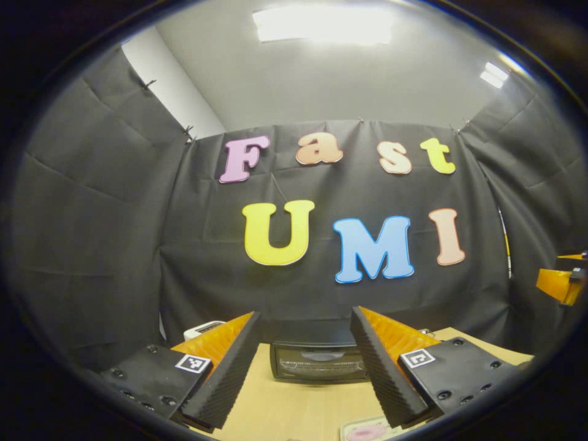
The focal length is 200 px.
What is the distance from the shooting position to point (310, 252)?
86.0 centimetres

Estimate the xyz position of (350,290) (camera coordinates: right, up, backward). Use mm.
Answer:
(243, -343, -770)

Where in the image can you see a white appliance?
(202, 329)

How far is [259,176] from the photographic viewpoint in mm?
1044

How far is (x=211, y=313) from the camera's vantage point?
82.9cm

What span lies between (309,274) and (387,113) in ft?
8.675

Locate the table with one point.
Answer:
[299, 410]

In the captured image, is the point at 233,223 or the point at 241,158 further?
the point at 241,158

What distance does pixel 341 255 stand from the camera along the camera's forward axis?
2.722ft

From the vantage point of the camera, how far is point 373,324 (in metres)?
0.109

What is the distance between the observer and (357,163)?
0.984m

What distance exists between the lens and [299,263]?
2.793 feet

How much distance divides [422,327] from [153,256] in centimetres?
139.0

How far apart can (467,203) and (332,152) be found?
85.1cm

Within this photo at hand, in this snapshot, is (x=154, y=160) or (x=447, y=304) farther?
(x=154, y=160)

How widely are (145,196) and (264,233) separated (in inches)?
27.57

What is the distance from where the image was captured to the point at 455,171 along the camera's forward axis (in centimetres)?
86.0

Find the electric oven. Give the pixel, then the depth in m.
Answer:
[318, 361], 0.414 m

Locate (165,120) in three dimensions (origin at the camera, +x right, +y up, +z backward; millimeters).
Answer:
(-892, 785, -958)

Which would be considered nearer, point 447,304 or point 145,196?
point 447,304
